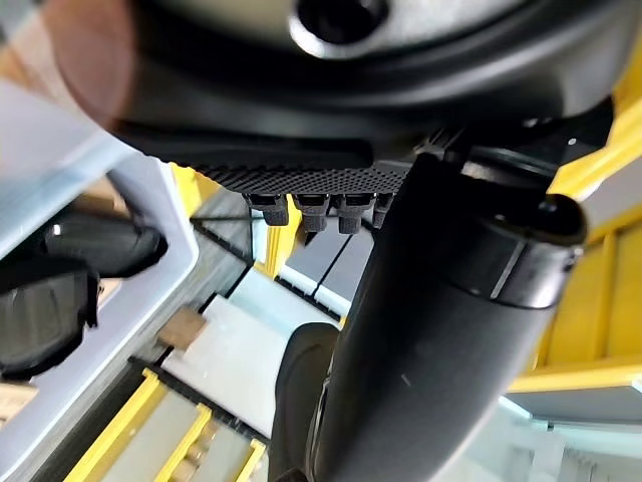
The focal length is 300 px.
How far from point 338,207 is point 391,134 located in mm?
81

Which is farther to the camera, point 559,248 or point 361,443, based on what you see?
point 361,443

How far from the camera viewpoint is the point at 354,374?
0.235ft

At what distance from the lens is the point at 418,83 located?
0.157ft

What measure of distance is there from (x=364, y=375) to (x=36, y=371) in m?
0.71

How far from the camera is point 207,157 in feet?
0.22

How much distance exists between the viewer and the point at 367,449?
7.7 centimetres

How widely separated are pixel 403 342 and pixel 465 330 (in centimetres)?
1.2

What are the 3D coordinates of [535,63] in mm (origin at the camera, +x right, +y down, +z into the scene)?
(28, -27, 42)

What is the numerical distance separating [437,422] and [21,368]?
70.3 cm

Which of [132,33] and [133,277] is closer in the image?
[132,33]

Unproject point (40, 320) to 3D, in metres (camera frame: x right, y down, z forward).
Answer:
(-0.469, 0.103, 0.479)

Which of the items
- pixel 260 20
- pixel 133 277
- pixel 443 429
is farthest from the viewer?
pixel 133 277

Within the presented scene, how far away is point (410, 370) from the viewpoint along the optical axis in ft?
0.21

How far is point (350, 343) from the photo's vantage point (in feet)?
0.24

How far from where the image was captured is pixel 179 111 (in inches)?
2.27

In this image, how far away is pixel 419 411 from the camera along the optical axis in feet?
0.22

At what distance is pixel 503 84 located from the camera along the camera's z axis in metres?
0.04

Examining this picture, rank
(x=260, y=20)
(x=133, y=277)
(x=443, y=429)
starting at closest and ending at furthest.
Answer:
(x=260, y=20) → (x=443, y=429) → (x=133, y=277)

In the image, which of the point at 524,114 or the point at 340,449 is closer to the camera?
the point at 524,114

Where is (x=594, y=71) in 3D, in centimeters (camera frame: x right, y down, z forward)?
(3.5, -2.5, 4.0)
